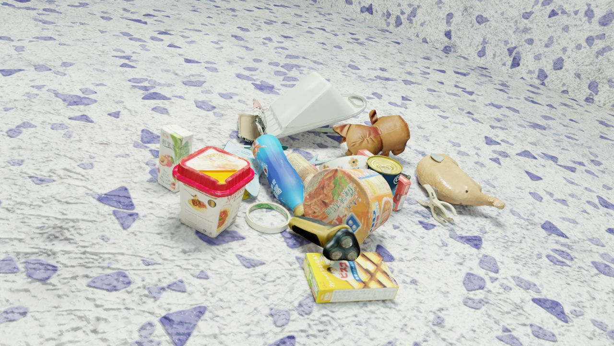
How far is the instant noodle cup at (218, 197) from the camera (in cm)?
77.6
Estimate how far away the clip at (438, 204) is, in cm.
98.6
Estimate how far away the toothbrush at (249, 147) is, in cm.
107.6
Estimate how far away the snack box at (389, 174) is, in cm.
100.0
